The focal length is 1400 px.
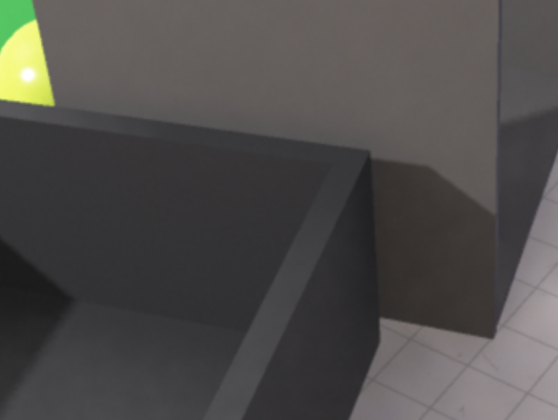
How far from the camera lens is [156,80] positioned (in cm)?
67.4

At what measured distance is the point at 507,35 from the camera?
33.97 inches

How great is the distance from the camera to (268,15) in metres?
0.626

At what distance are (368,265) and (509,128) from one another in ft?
0.675

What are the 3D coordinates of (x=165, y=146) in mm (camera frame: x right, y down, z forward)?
(-53, -30, 654)

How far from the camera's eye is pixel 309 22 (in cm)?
62.0

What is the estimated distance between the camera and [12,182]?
70.5 centimetres

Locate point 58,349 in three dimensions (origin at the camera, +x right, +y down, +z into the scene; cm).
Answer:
(-11.3, 7.1, 71.7)

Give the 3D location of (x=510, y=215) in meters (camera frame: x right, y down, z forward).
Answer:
(0.127, 0.003, 0.765)

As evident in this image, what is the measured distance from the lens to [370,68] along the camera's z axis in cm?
62.4

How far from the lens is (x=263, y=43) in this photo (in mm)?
637

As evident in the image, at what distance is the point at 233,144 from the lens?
2.113 ft

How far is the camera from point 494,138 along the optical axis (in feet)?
2.046
